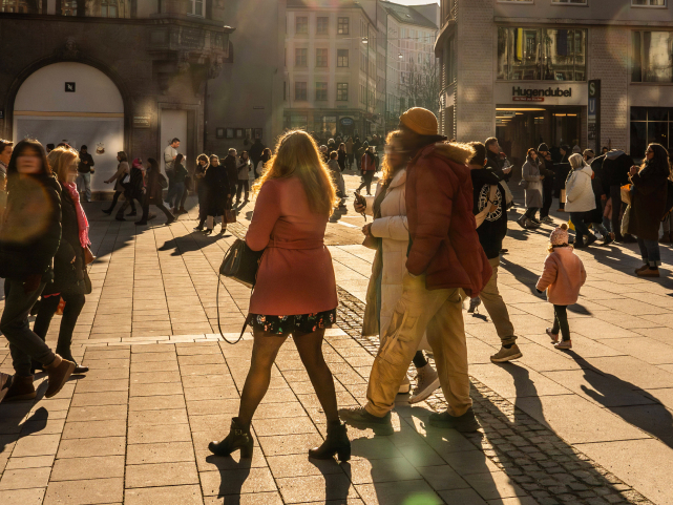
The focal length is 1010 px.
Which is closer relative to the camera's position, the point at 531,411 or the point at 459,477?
the point at 459,477

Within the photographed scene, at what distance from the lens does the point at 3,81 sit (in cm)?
3050

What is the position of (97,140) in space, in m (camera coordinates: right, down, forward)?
(-7.44, -3.50, 31.63)

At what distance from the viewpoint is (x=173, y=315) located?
1040 centimetres

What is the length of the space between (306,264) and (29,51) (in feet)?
90.3

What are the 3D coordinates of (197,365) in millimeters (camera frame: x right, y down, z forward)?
(-1075, 881, 7915)

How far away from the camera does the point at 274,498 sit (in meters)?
4.79

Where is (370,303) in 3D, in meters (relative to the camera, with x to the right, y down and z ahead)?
(0.23, 0.34, 6.75)

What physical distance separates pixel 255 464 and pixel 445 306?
4.98 ft

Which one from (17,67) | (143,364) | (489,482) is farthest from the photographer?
(17,67)

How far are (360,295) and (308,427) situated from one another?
578 centimetres

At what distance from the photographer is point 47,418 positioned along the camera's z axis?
21.0 feet

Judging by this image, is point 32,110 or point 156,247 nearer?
point 156,247

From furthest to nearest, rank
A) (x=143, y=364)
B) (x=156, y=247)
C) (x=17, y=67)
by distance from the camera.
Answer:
(x=17, y=67) > (x=156, y=247) > (x=143, y=364)

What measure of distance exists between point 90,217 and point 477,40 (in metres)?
18.7

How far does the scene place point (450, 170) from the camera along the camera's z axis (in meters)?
5.64

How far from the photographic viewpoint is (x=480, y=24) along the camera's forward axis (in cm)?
3811

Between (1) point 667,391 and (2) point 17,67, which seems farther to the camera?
(2) point 17,67

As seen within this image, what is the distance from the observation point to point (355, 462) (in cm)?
537

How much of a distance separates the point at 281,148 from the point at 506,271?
9.11 metres

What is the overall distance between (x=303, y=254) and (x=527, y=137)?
36128 millimetres

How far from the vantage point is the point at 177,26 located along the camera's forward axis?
3127cm

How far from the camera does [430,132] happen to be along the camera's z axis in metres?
5.83
